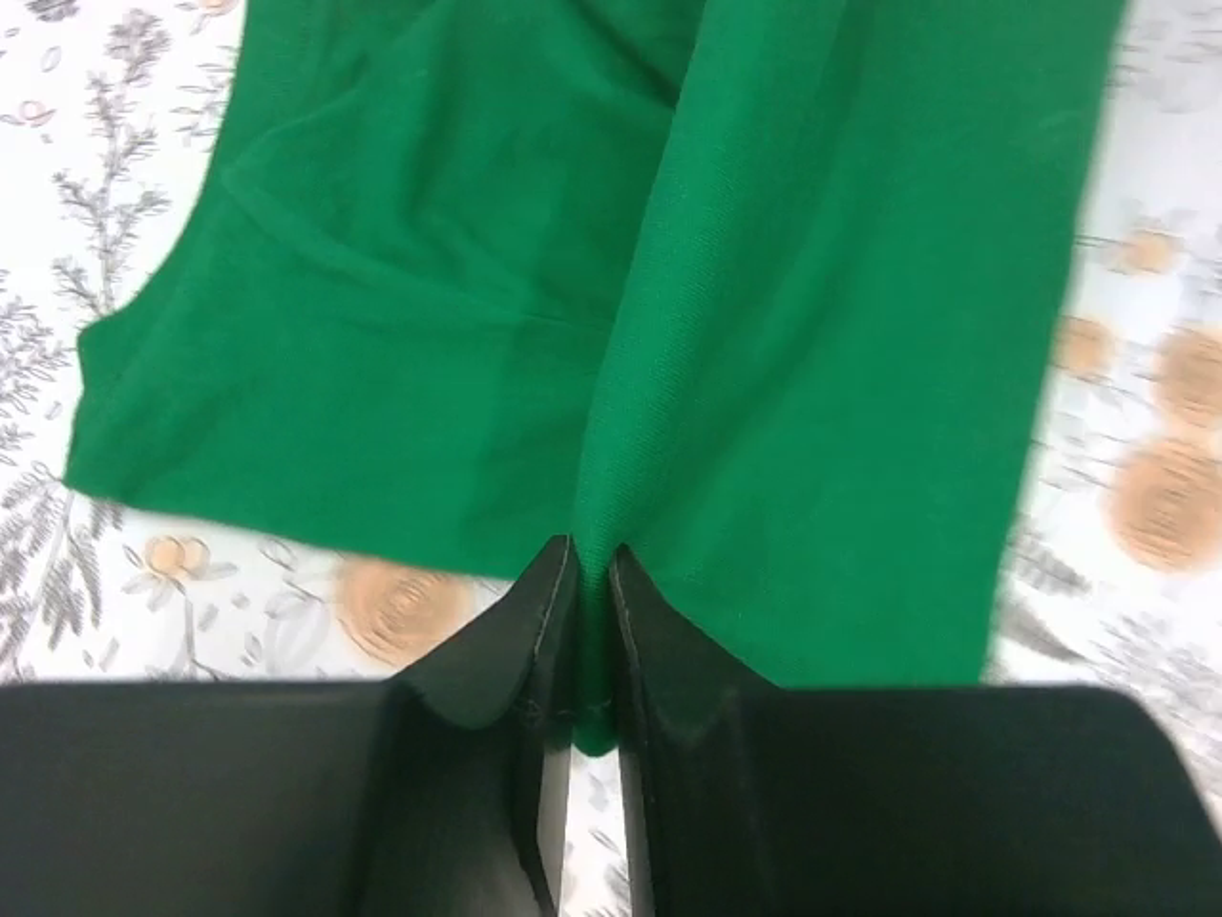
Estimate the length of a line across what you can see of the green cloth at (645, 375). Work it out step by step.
Real span ≈ 28.8 cm
Edges: (84, 375), (1041, 375)
Span in the image = 1041 − 84 = 957 px
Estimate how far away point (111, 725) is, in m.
0.033
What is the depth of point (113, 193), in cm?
22.2
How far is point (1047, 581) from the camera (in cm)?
22.8
